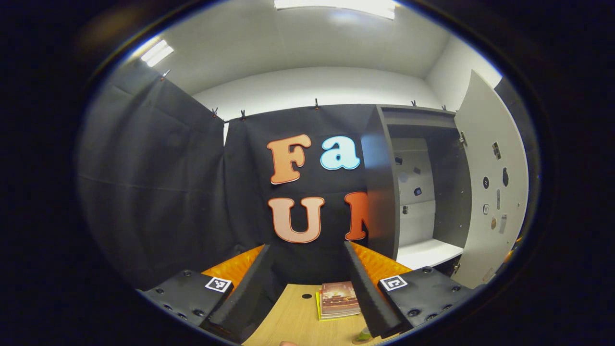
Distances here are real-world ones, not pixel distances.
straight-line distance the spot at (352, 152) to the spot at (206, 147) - 87 centimetres
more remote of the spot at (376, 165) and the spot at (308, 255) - the spot at (308, 255)
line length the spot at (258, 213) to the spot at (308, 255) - 42 centimetres
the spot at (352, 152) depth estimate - 88 centimetres
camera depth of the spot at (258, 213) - 88 centimetres
